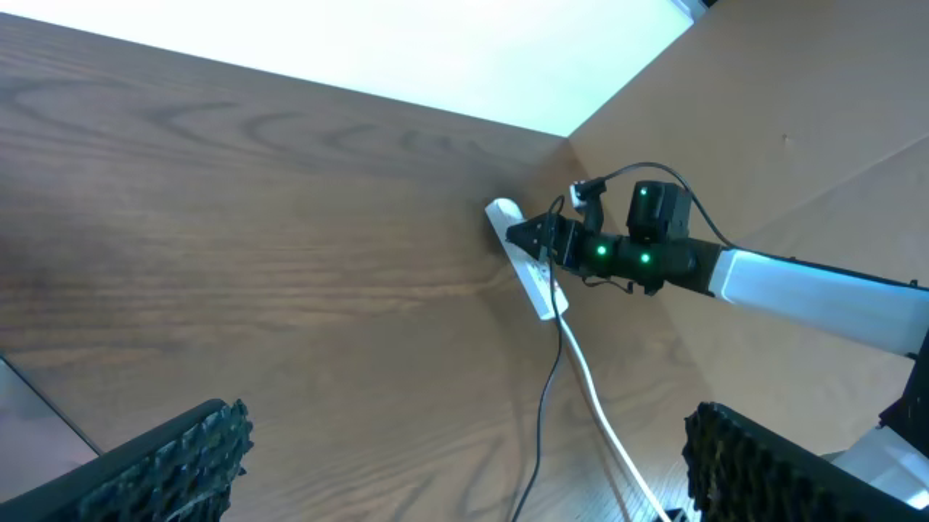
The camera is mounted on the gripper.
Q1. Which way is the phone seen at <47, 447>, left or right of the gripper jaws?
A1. Left.

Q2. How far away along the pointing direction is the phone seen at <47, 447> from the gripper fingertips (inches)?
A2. 5.8 in.

